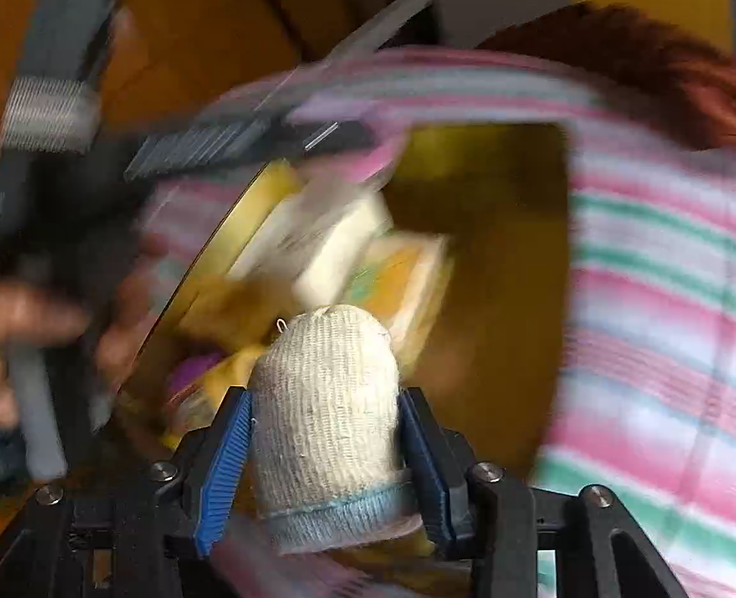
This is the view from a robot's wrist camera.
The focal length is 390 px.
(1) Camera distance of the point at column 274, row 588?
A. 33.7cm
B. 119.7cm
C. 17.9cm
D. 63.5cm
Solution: C.
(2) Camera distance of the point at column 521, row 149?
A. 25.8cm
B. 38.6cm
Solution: A.
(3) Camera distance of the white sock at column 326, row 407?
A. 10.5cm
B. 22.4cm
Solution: A.
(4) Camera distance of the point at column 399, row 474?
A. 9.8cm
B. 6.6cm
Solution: A.
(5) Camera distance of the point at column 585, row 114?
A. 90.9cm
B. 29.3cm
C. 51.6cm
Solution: B.
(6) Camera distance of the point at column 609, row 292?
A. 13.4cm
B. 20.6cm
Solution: B.
